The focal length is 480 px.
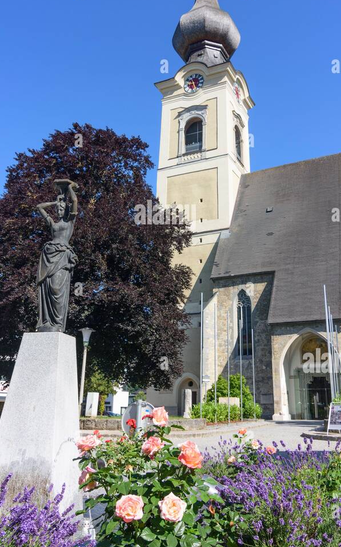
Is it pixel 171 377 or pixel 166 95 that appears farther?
pixel 166 95

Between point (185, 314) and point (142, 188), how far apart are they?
625 cm

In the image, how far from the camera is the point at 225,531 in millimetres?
3904

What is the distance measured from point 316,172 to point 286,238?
5901 millimetres

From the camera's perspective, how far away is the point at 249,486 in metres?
4.18

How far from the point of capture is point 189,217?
30660mm

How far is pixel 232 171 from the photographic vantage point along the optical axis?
3079 centimetres

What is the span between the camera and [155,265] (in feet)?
69.3

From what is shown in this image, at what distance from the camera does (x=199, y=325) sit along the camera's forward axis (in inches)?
1093

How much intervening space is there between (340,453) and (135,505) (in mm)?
2784

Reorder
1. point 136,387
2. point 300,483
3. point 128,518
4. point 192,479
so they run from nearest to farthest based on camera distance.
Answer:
point 128,518 → point 192,479 → point 300,483 → point 136,387

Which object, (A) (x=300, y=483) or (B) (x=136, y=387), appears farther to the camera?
(B) (x=136, y=387)

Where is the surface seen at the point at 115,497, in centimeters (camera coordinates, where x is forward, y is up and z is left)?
(338, -151, 38)

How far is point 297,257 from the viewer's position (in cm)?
2532

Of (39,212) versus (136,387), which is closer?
(39,212)

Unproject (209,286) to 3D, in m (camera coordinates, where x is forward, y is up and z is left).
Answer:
(28.51, -0.72, -2.27)

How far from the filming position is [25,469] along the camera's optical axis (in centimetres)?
476

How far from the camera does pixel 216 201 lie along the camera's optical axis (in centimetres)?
2997

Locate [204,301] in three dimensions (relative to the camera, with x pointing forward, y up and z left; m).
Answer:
(28.25, -1.60, -1.95)

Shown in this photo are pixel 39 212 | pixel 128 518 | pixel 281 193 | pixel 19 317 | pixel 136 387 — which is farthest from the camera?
pixel 281 193

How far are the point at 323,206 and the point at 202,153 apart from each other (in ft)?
28.4

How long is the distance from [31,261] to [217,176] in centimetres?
1557

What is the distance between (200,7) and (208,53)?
366 cm
